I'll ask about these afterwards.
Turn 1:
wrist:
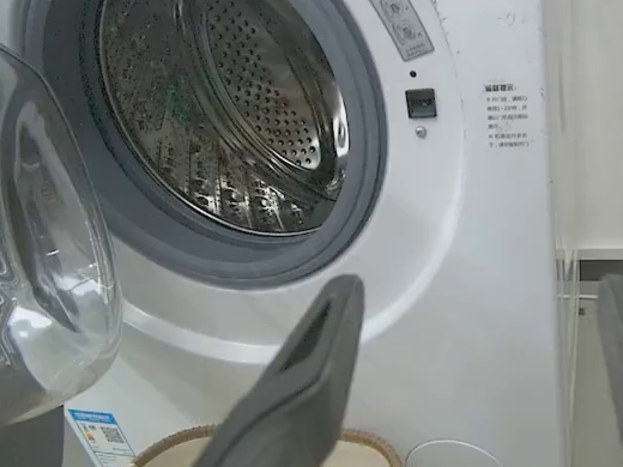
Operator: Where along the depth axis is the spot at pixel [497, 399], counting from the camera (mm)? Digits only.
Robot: 521
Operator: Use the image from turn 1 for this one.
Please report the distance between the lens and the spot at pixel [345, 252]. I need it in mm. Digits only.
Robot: 543
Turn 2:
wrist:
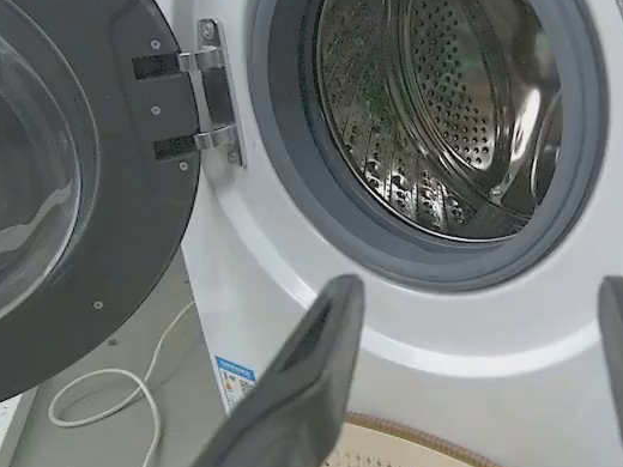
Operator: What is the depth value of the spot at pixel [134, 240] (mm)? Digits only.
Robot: 610
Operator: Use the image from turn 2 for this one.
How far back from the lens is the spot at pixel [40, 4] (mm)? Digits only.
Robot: 515
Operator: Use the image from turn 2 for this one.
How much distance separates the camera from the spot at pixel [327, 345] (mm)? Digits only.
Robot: 96
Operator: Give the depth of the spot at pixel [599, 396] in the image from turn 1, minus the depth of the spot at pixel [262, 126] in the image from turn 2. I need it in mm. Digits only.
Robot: 140
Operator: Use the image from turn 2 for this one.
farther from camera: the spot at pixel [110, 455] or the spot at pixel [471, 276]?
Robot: spot at pixel [110, 455]
